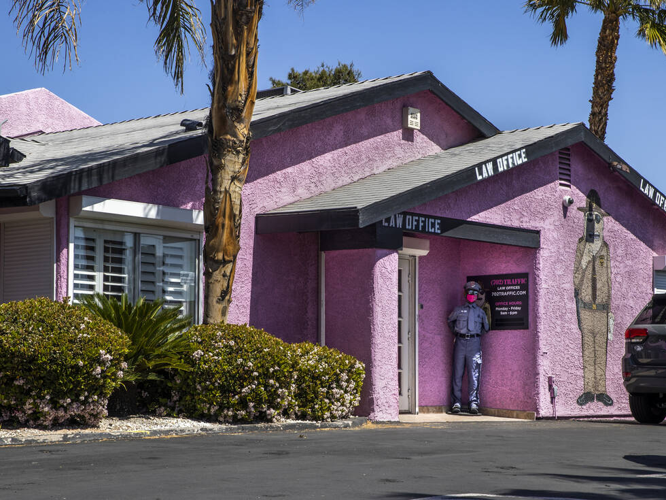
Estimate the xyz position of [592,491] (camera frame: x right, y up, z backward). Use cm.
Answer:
(177, -164, -704)

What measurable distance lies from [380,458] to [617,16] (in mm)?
17447

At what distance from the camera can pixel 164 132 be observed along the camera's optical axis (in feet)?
50.9

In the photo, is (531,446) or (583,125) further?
(583,125)

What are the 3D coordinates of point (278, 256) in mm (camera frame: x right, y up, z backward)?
(-761, -86, -14612)

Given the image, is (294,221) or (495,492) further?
(294,221)

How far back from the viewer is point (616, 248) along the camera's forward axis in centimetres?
1743

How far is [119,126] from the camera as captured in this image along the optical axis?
19.4 metres

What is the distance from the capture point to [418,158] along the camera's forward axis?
56.0ft

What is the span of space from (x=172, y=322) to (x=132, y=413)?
1.23 metres

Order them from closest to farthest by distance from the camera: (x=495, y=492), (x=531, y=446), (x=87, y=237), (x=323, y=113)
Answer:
(x=495, y=492), (x=531, y=446), (x=87, y=237), (x=323, y=113)

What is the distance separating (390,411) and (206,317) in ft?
9.34

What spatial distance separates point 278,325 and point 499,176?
4.16m

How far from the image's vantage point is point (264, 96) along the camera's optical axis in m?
20.8

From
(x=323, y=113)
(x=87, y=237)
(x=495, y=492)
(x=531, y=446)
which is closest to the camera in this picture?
(x=495, y=492)

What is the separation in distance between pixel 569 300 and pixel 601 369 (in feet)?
4.55

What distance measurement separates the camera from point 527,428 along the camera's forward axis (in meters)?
13.1

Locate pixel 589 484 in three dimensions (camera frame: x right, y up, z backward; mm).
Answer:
(1831, -1673, -7391)

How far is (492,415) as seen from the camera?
16.1 m

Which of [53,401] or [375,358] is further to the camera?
[375,358]

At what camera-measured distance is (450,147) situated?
17.8m

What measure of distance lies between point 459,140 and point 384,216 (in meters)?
5.11

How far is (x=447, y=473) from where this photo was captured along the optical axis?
7.86m
